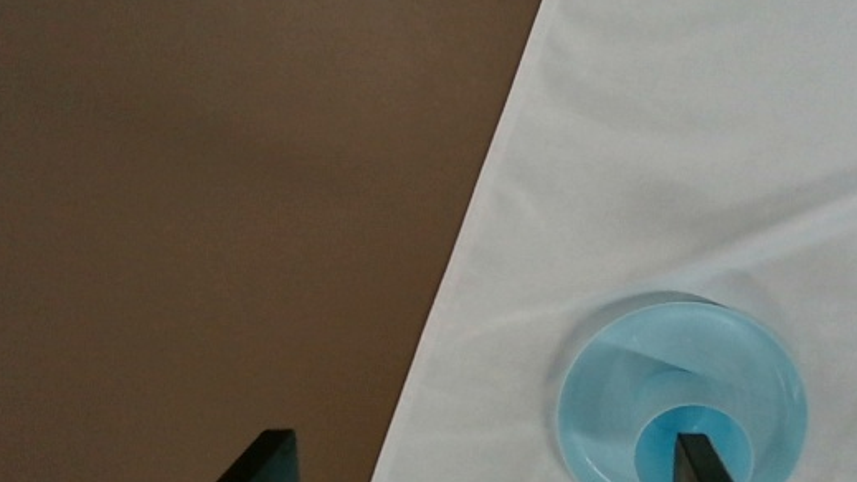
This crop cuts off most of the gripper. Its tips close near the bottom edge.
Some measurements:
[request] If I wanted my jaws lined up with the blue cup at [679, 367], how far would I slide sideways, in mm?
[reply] right 126 mm
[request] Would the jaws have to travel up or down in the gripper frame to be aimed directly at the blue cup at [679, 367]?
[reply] down
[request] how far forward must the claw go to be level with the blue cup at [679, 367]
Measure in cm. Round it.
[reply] ~31 cm
